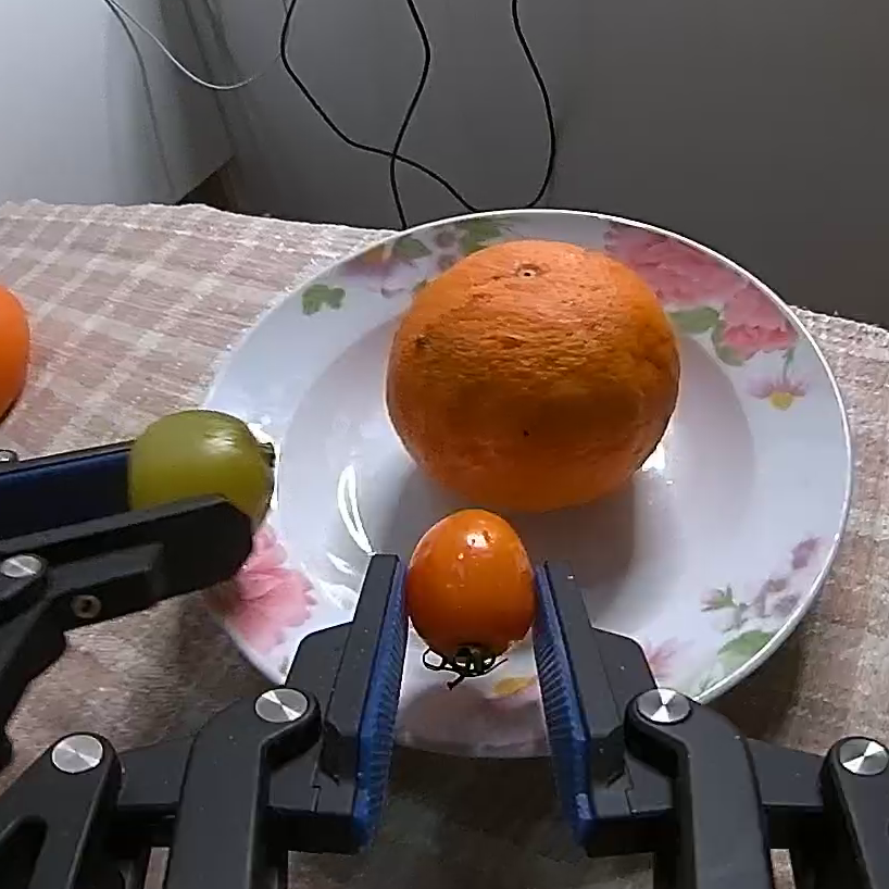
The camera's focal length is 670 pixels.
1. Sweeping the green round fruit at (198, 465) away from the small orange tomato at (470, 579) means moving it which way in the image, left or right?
left
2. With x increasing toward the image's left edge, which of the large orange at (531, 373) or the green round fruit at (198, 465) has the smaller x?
the large orange
